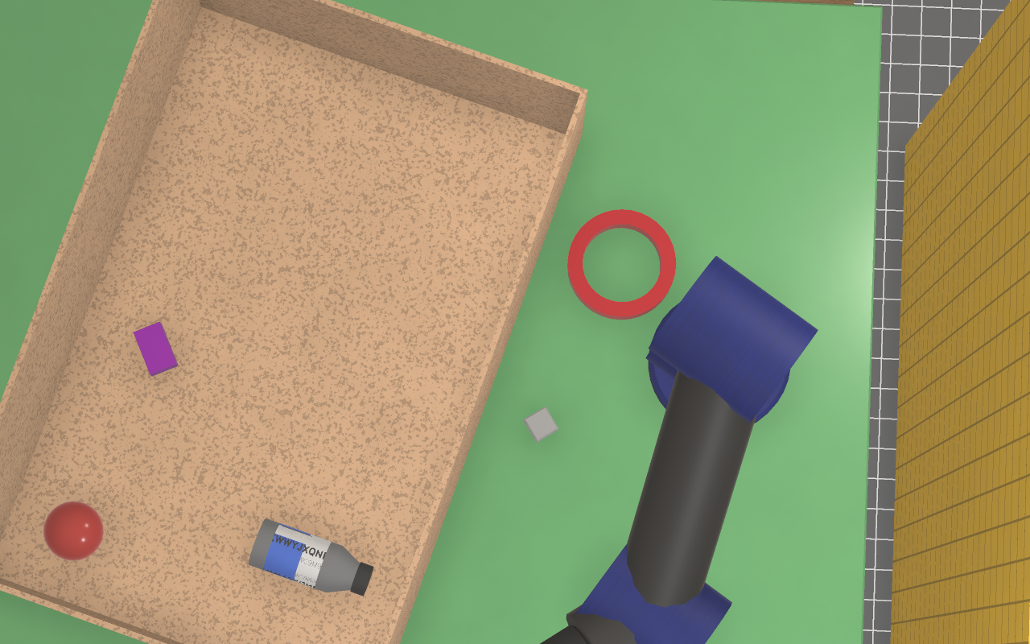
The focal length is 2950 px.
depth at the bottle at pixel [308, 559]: 2.79 m
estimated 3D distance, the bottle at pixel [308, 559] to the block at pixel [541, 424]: 0.26 m
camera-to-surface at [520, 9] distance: 2.91 m
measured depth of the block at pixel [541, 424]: 2.83 m
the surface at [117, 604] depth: 2.83 m
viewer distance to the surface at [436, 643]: 2.83 m
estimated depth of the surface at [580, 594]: 2.84 m
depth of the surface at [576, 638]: 2.73 m
